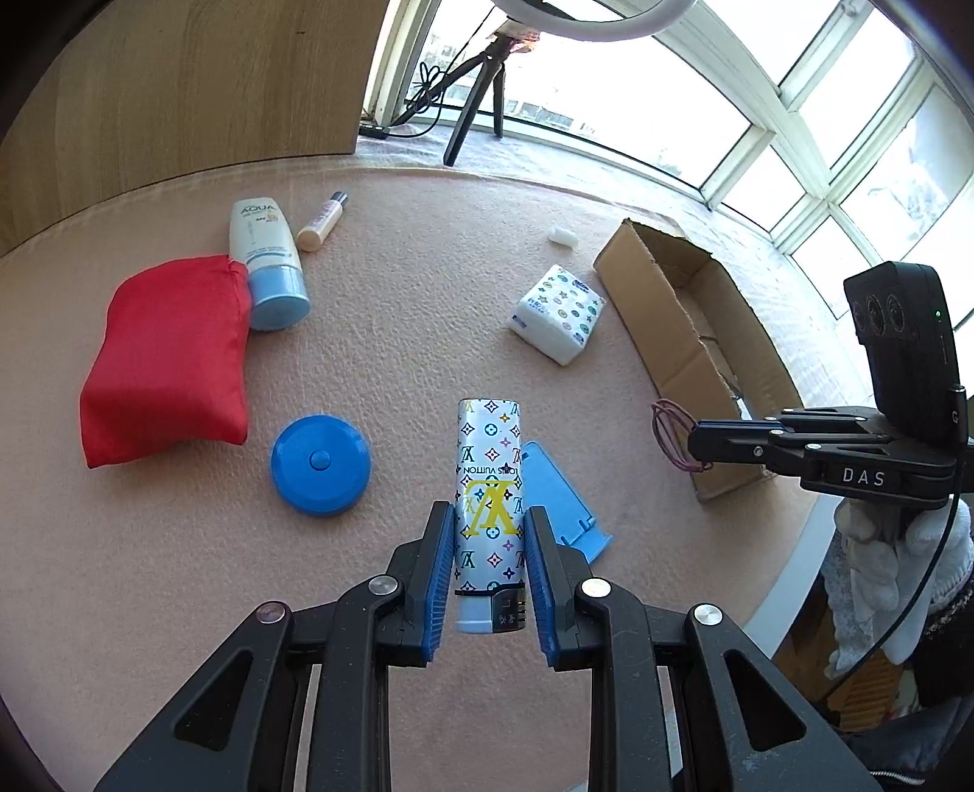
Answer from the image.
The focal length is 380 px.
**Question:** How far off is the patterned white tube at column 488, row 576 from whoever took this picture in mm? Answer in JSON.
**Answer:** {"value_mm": 109}

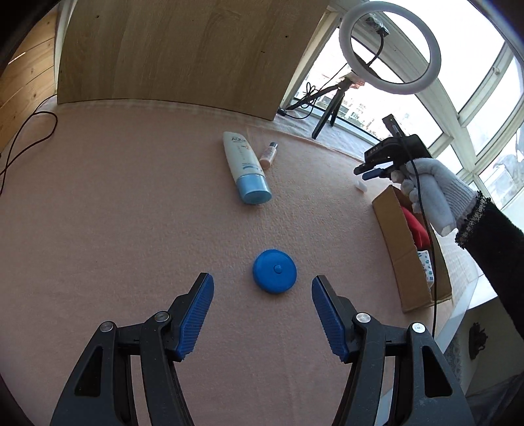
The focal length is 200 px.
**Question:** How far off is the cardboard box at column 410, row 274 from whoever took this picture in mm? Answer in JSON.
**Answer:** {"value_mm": 281}

